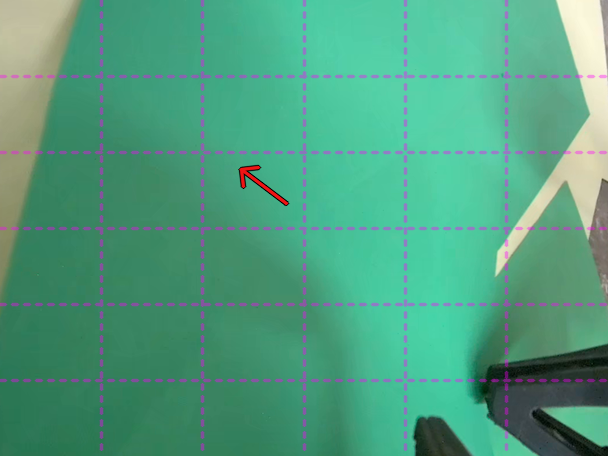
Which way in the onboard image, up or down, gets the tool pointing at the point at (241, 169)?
up

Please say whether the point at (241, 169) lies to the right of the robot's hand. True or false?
false

